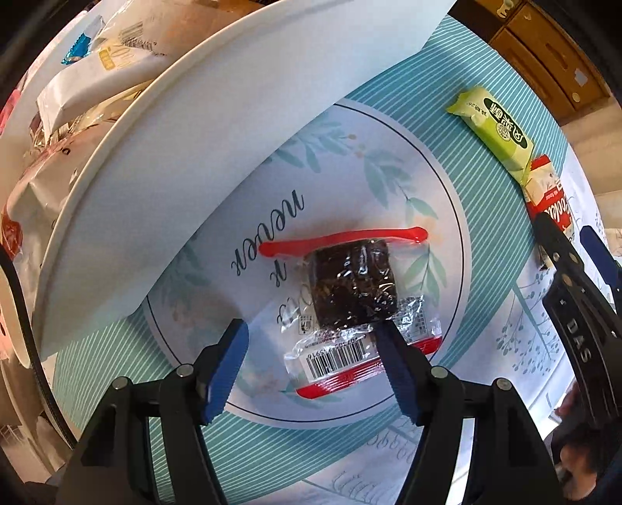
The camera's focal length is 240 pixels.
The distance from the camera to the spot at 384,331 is 9.4 cm.
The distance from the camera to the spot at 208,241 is 10.2 cm.
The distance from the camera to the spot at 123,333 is 10.0 cm.
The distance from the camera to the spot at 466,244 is 10.1 cm.
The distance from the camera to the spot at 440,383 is 6.3 cm.
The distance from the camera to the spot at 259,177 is 10.2 cm.
